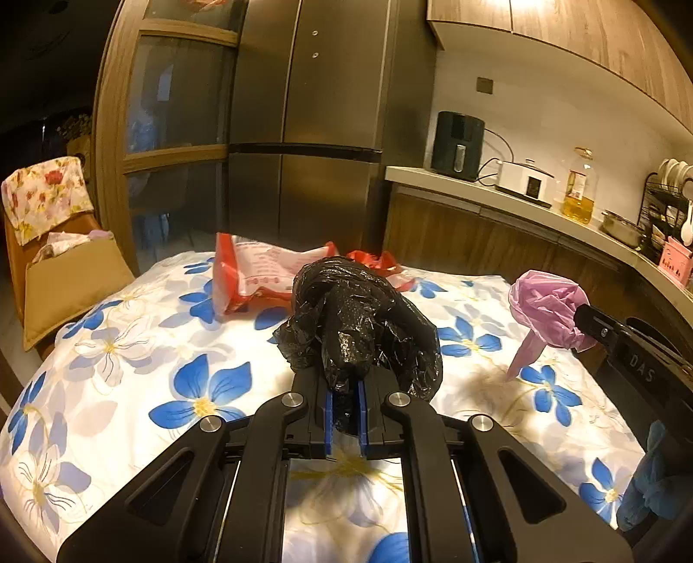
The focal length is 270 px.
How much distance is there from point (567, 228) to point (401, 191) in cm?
59.8

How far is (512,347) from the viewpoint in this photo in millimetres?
297

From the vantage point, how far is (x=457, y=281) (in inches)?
20.59

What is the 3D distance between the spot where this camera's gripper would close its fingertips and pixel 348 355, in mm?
45

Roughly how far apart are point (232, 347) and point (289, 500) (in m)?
0.16

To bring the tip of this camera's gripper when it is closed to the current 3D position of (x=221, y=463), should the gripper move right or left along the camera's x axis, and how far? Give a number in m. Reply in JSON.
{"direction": "left", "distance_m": 0.032}

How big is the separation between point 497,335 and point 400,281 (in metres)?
0.17

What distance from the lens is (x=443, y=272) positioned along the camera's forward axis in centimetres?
92.5

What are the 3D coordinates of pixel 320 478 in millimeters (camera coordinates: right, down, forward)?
(-17, 134, 148)

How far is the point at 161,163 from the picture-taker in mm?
817

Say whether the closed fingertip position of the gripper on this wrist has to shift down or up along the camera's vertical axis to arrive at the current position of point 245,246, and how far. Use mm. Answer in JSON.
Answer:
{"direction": "up", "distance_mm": 74}

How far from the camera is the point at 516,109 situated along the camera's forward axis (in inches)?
36.90

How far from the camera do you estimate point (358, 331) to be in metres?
0.09

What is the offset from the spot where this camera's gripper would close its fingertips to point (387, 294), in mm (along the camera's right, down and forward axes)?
(19, -30, -11)

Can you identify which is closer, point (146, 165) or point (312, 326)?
point (312, 326)

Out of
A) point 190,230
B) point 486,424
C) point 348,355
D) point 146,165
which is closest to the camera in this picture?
point 486,424

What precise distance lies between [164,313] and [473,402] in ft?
1.16

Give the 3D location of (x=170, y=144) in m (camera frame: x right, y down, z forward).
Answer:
(-0.741, -0.588, 0.840)

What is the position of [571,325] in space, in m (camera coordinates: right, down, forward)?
(0.164, 0.031, 0.140)

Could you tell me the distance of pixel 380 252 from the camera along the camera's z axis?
1.04 meters

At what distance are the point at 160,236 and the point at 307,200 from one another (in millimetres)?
694

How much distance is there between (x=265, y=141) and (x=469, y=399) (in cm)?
106.0

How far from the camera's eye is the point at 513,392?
22.6 cm

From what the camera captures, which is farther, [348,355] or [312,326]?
[312,326]

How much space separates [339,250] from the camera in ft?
3.12

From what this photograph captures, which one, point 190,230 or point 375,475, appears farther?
point 190,230

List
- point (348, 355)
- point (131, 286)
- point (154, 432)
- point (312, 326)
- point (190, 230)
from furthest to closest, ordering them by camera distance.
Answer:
point (190, 230) > point (131, 286) > point (154, 432) > point (312, 326) > point (348, 355)
